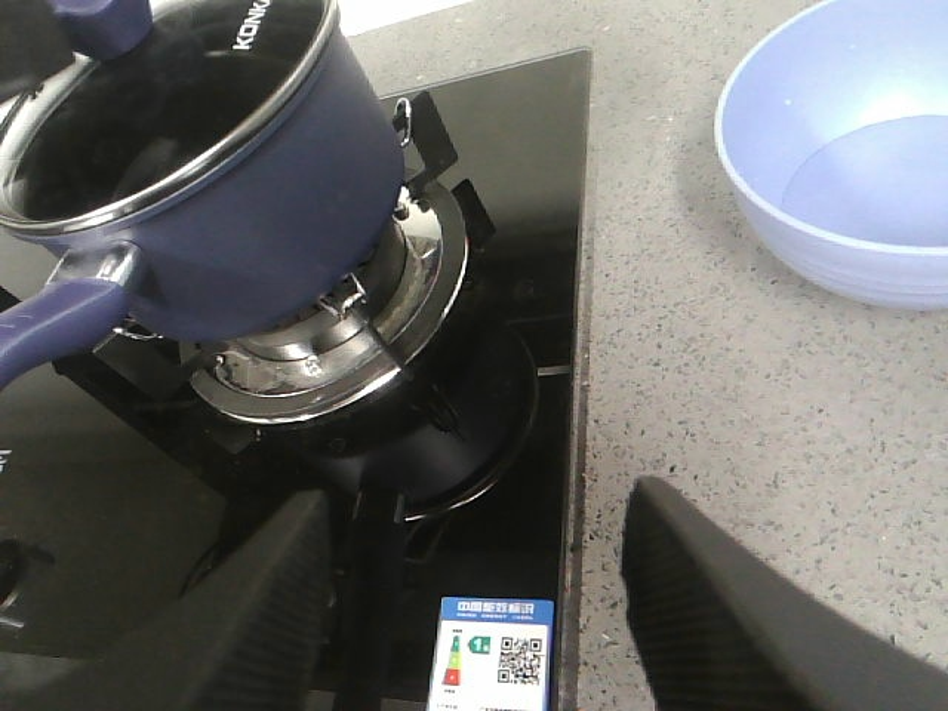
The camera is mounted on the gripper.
Need to move the gripper away from the light-blue bowl near <831, 125> — which way sideways should it go?
a: left b: right
-> a
Is the tool center point of the end effector to the right of the purple lid knob?
a: Yes b: No
-> a
To move away from the light-blue bowl near <831, 125>, should the gripper go up or down in the image?
a: down b: up
-> a
